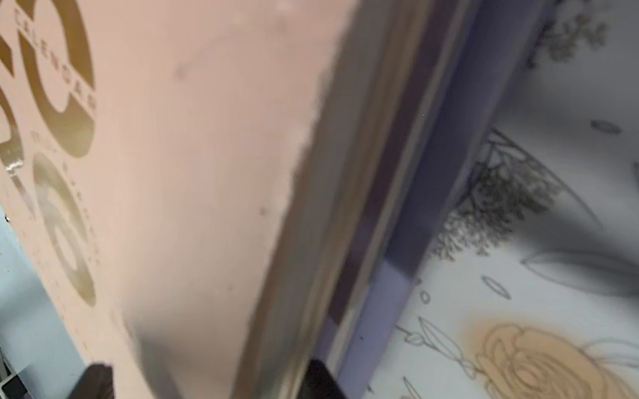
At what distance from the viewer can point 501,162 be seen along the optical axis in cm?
10.8

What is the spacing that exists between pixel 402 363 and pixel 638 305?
0.063 metres

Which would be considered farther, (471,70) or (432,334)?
(432,334)

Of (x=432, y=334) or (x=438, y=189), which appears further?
(x=432, y=334)

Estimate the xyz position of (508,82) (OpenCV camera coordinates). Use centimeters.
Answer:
(3.2, -2.0, 9.7)

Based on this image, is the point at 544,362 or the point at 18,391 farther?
the point at 18,391

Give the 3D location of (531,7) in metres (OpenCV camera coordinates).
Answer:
(0.033, -0.030, 0.088)

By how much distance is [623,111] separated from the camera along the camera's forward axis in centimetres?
9.2

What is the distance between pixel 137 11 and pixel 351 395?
0.139 metres

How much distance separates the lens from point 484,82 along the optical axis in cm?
9.8

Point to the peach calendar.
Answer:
(155, 119)

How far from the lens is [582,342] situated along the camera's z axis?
119mm

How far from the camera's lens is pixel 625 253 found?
0.105 meters

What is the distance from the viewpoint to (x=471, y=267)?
0.412 ft

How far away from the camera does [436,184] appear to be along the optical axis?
11.5 cm

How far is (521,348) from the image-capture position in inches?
5.07

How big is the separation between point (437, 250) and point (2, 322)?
63.4cm

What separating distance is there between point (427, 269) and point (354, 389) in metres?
0.058
